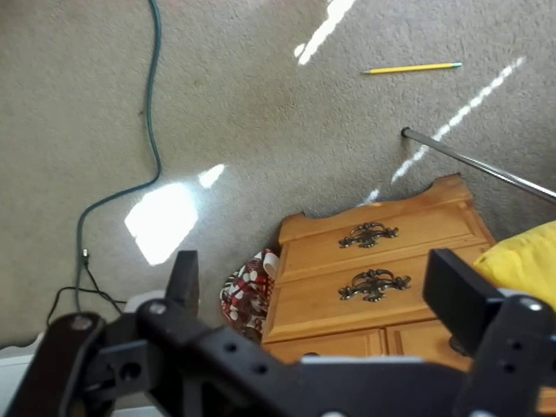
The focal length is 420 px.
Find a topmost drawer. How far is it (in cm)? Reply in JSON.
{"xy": [434, 218], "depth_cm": 73.9}
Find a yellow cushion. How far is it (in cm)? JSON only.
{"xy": [545, 262], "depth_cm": 43.5}
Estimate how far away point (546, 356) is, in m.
0.089
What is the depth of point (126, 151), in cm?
97.3
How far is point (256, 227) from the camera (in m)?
0.978
